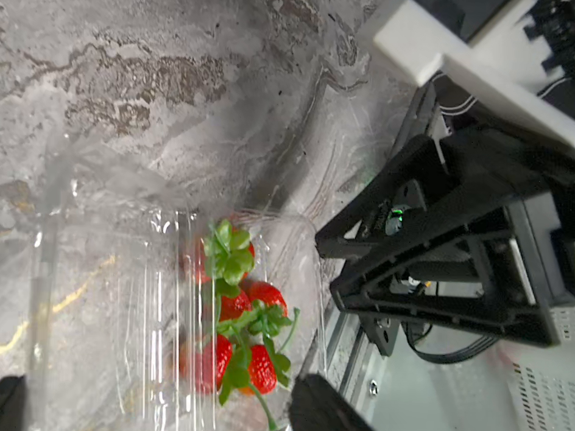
Query: For the log: distance between point (136, 314) and point (17, 182), in mm? Number only.
Result: 79
Query: What is the depth value of point (561, 185), in mm? Number only.
Result: 195
Query: In this picture, how far from the camera is point (33, 252), in mm? Number only.
Result: 140
Query: What's the depth to point (136, 314), in mm? Number only.
Result: 182
